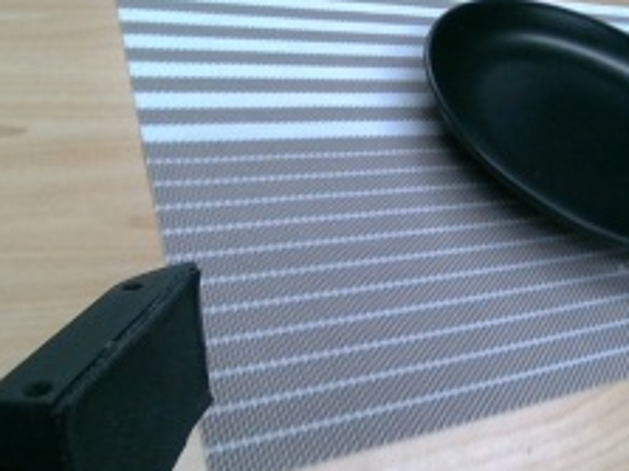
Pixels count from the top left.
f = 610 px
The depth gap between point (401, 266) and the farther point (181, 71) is 2.1 inches.
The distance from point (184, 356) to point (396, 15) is 13.6 inches.
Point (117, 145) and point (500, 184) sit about 7.0 inches from each other.
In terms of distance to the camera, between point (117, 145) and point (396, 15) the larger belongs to point (396, 15).
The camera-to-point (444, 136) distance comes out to 12.5 inches.
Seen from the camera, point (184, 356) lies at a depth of 3.5 inches.
